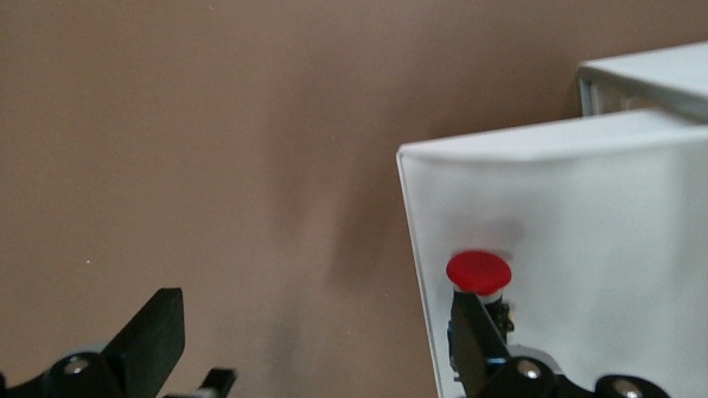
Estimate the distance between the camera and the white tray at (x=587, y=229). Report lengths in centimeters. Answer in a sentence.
The white tray at (x=587, y=229) has a depth from the camera of 25.3 centimeters.
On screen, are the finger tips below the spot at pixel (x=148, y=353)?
No.
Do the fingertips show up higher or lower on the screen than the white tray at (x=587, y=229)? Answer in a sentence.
The fingertips are lower in the picture.
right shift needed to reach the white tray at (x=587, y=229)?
Yes
